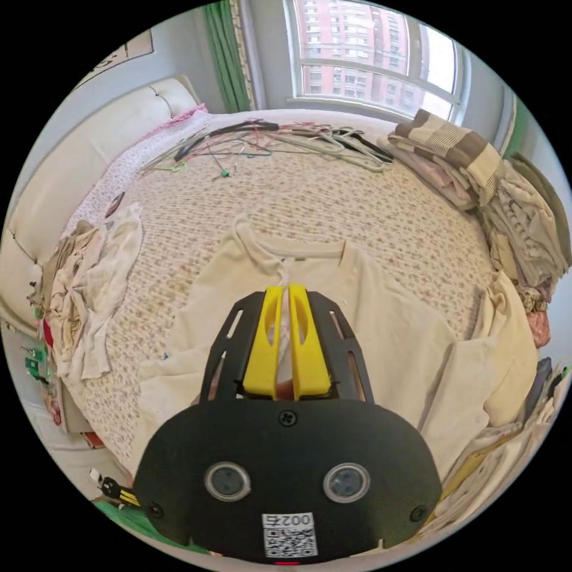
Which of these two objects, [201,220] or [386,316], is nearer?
[386,316]

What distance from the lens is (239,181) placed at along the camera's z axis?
387 mm

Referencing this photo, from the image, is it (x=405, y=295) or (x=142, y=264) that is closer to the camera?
(x=405, y=295)

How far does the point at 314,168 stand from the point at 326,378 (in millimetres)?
493

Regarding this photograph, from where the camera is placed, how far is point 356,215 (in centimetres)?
30.2

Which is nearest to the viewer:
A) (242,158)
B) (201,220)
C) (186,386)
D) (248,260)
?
(186,386)

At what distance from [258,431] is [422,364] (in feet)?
0.836

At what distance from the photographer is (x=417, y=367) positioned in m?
0.180

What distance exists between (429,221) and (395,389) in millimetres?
369

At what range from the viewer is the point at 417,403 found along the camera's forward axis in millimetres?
159

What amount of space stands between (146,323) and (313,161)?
57.4 centimetres

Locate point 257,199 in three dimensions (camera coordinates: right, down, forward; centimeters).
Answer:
(-7.1, -20.7, 34.8)

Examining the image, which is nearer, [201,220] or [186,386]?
[186,386]

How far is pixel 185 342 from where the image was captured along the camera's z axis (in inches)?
8.81

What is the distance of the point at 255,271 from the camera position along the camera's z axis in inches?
10.35

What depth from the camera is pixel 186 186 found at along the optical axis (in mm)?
411

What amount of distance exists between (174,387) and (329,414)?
0.855ft

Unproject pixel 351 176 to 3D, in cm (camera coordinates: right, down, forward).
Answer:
(16.3, -29.6, 35.7)

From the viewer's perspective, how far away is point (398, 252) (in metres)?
0.261

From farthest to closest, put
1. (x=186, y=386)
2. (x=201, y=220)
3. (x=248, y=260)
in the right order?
(x=201, y=220)
(x=248, y=260)
(x=186, y=386)

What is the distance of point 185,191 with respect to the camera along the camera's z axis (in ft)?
1.307

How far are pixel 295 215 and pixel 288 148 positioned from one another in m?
0.372

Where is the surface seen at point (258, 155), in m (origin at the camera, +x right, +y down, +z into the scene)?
(-0.100, -0.452, 0.448)
